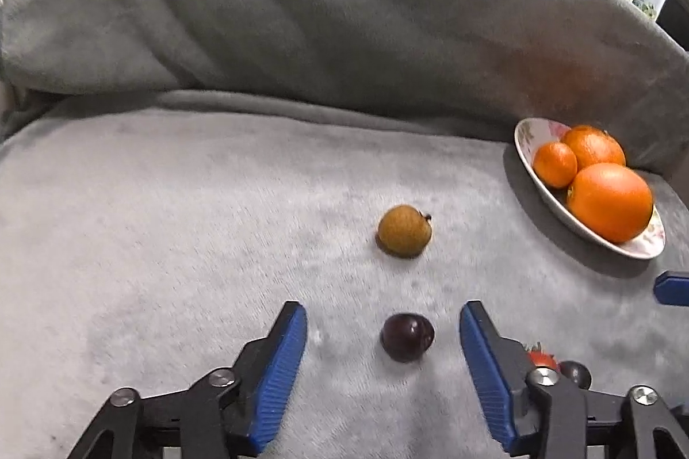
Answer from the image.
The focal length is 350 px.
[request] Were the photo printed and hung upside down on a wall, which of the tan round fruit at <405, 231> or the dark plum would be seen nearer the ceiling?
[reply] the dark plum
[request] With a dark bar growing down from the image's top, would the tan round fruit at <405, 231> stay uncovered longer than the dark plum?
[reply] no
